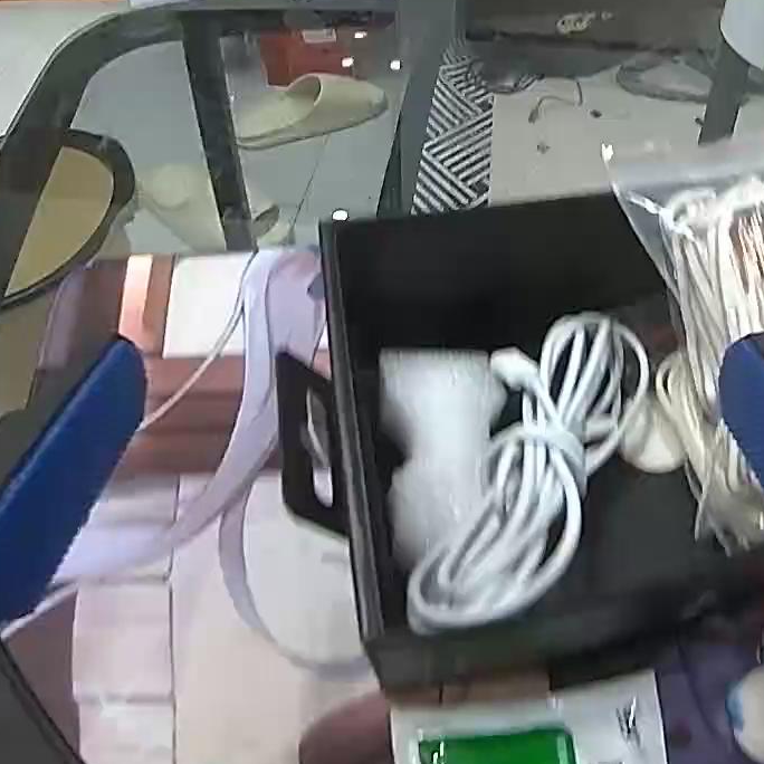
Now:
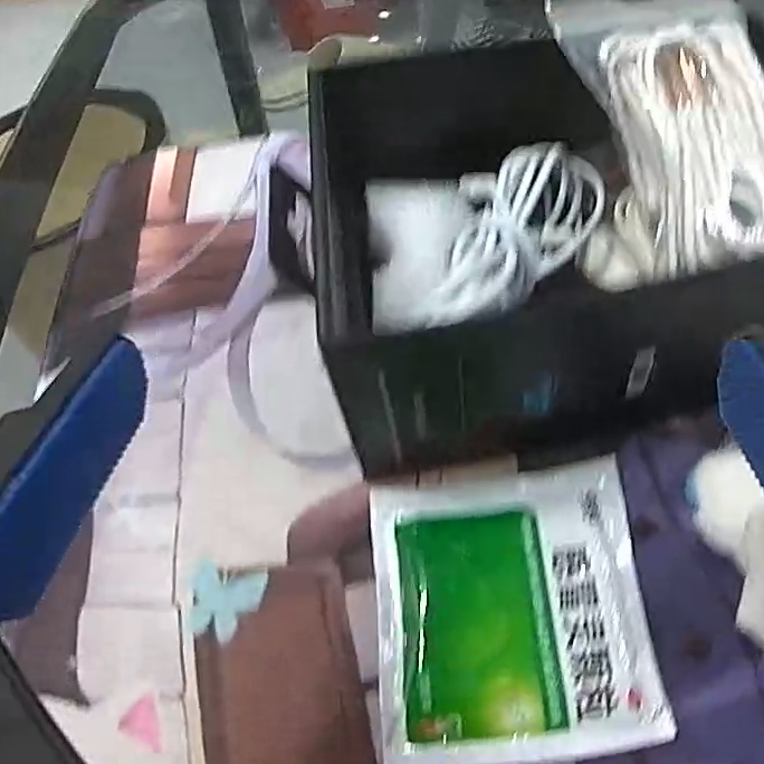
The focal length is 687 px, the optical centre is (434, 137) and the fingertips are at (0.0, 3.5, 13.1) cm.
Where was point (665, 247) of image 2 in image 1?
[727, 451]
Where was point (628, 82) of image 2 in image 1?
[696, 255]
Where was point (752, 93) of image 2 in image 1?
out of view
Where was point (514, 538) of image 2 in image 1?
[548, 756]
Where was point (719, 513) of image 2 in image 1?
out of view
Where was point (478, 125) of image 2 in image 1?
[509, 278]
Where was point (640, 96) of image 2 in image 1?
[710, 274]
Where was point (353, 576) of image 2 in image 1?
out of view
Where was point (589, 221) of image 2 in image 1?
[632, 401]
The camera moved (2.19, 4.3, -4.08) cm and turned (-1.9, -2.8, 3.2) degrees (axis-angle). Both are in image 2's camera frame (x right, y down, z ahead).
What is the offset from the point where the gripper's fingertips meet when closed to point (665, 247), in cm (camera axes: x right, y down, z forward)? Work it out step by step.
Match in image 1: (727, 451)
Lens distortion: too large to triangulate
Estimated depth ≈ 20.2 cm
Right of the camera ≈ 7.1 cm
Down from the camera ≈ 3.4 cm
From the fingertips = (right, down, depth) − fingertips = (7.1, 3.4, 20.2) − (0.0, 3.5, 13.1) = (7.1, -0.1, 7.1) cm
If I closed now, would that point be between the fingertips? no
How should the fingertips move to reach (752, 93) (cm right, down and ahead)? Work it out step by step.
Match in image 1: out of view, so can't triangulate
Estimated depth ≈ 21.9 cm
Right of the camera ≈ 11.0 cm
Down from the camera ≈ -1.5 cm
From the fingertips = (right, down, depth) − fingertips = (11.0, -1.5, 21.9) − (0.0, 3.5, 13.1) = (11.0, -5.0, 8.8) cm
If I closed now, would that point be between the fingertips? no
